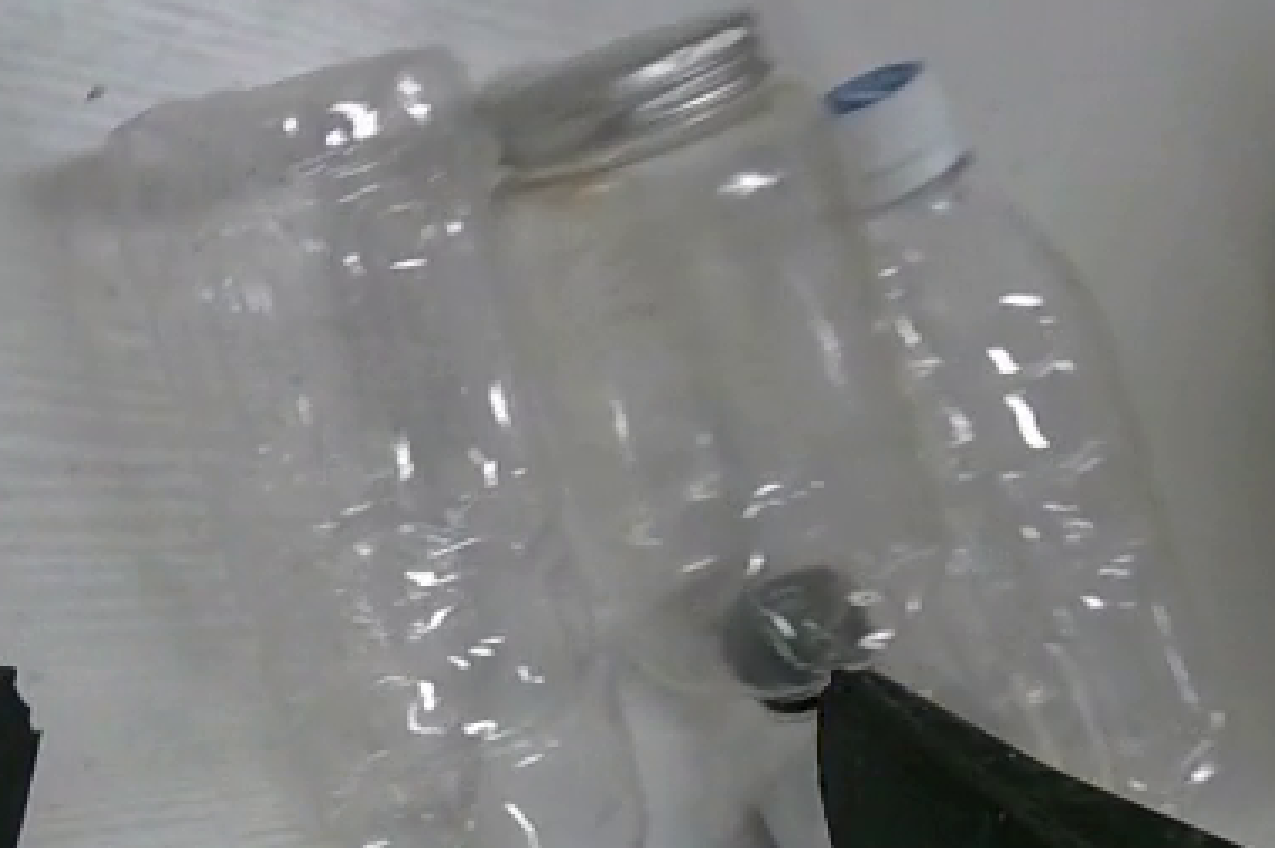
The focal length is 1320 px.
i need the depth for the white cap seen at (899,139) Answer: 10.9in.
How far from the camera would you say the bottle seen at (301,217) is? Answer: 10.3in.
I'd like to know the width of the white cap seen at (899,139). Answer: 0.9in.
